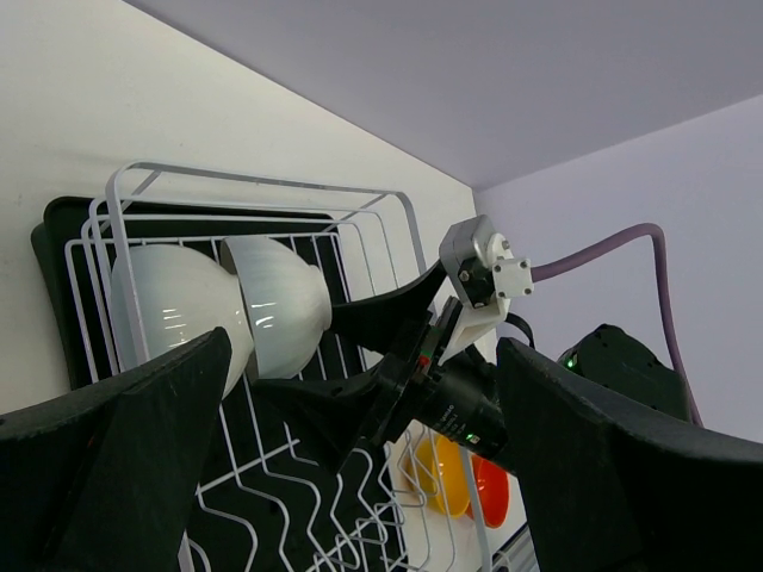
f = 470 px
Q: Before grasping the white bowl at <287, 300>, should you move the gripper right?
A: no
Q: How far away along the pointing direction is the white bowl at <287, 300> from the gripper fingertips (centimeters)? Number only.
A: 11.6
